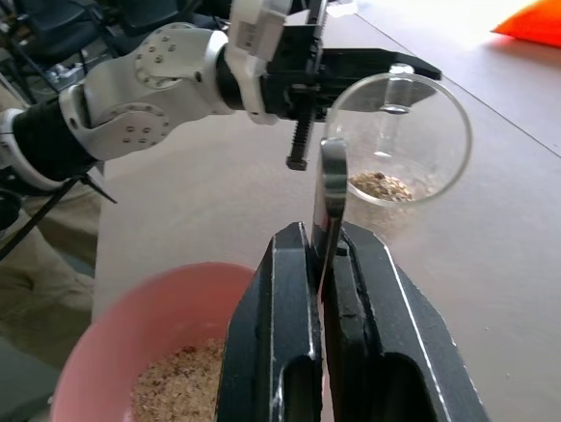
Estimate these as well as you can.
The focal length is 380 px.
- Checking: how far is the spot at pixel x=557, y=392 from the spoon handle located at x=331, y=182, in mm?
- 215 millimeters
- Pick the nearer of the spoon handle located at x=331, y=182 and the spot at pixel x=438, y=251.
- the spoon handle located at x=331, y=182
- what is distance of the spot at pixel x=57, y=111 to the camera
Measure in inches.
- 10.8 inches
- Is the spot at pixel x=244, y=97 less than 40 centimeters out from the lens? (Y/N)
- Y
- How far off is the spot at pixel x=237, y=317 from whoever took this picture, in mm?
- 67 millimeters
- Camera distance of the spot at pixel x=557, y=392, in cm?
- 19.9 centimeters
